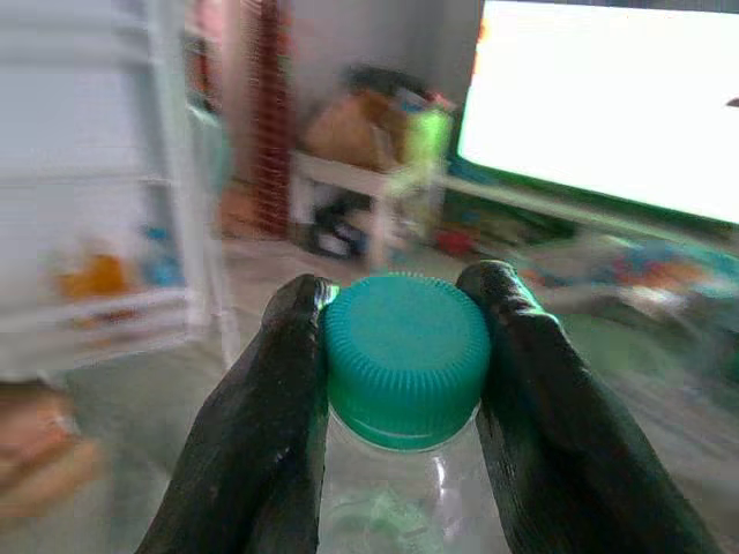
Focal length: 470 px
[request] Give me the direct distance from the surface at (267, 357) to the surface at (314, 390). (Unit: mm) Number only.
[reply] 9
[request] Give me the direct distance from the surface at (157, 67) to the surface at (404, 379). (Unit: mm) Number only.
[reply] 855
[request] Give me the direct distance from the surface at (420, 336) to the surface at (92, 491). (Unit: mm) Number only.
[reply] 1117
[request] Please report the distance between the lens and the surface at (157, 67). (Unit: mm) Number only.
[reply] 766
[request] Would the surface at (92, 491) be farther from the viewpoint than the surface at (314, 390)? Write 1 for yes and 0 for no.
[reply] 1
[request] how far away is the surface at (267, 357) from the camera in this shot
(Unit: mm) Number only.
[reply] 68
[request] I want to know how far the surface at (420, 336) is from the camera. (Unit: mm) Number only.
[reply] 80
